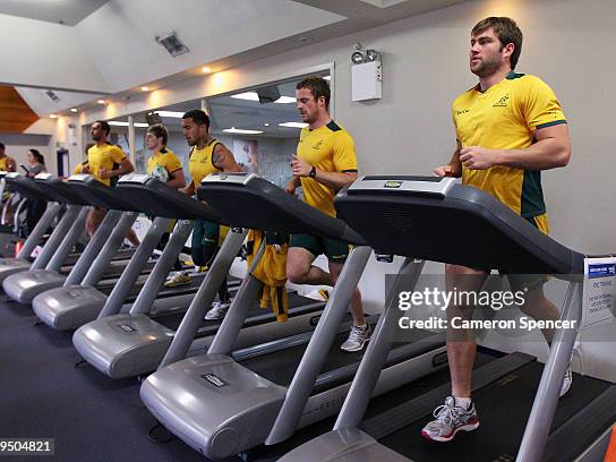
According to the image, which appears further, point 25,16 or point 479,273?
point 25,16

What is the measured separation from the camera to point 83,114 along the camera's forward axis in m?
9.16

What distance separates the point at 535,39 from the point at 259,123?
363 cm

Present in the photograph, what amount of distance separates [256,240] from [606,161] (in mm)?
1977

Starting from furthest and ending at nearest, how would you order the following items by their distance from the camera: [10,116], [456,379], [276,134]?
[10,116], [276,134], [456,379]

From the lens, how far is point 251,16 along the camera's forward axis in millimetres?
4243

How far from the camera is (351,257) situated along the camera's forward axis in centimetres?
205

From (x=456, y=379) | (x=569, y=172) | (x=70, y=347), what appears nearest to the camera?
(x=456, y=379)

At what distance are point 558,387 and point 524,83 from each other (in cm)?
110

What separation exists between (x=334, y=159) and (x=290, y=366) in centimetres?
116

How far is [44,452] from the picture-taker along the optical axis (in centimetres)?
206

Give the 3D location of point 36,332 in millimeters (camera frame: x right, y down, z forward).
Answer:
(-2024, 757, 3692)

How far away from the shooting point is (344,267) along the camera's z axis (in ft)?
6.77

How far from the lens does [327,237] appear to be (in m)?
2.11

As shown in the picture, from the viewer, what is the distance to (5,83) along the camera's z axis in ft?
21.1

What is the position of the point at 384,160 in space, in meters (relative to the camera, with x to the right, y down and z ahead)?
(0.59, -0.55, 3.75)

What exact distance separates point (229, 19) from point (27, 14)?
3.23 metres

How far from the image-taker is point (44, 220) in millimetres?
5224

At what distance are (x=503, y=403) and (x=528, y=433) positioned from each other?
0.92 meters

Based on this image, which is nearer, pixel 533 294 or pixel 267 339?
pixel 533 294

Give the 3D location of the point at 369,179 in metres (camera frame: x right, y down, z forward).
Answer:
(0.18, -0.15, 1.37)

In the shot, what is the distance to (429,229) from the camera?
1.33 meters

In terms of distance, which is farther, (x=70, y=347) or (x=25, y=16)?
(x=25, y=16)
